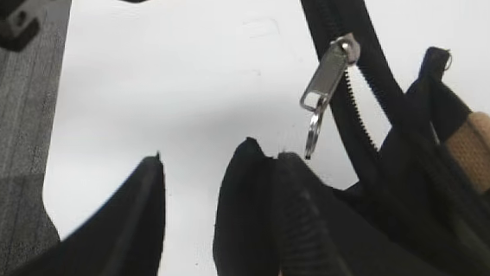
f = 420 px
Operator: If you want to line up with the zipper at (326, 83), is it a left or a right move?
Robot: right
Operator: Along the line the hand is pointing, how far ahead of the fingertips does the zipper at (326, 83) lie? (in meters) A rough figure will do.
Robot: 0.03
